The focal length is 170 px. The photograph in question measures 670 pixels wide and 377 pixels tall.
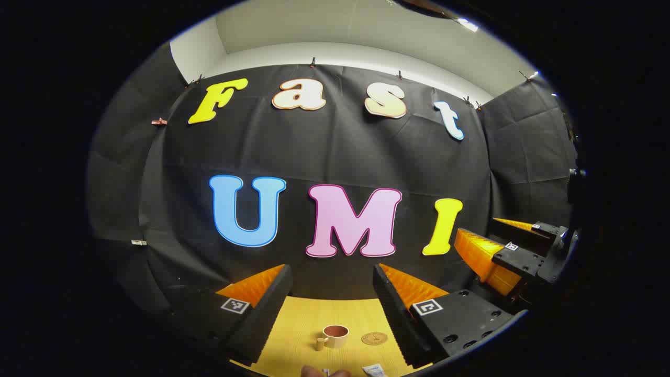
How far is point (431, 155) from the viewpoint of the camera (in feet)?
2.110

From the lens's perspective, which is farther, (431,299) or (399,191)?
(399,191)

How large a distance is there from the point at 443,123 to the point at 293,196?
0.821m

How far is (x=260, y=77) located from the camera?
597 millimetres

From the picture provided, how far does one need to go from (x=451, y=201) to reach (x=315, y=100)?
79.6 cm

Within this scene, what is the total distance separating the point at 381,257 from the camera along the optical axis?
633 millimetres

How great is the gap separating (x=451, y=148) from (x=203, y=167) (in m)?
1.146

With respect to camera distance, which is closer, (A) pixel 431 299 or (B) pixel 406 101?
(A) pixel 431 299

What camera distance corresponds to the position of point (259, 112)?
59.5 cm

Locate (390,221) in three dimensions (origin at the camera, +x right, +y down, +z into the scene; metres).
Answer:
(0.215, 0.126, 0.624)

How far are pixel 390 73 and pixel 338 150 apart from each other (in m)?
0.673

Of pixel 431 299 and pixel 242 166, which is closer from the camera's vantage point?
pixel 431 299

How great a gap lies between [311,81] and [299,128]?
1.012 feet

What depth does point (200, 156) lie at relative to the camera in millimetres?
550

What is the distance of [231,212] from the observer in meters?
0.566

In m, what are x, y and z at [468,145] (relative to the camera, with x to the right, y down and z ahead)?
(0.713, -0.294, 0.659)

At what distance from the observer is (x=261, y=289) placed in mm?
95

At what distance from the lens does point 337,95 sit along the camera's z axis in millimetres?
628

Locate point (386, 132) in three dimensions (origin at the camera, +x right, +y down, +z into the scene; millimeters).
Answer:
(211, -289, 639)

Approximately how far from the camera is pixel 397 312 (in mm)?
73

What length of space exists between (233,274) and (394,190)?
32.96 inches
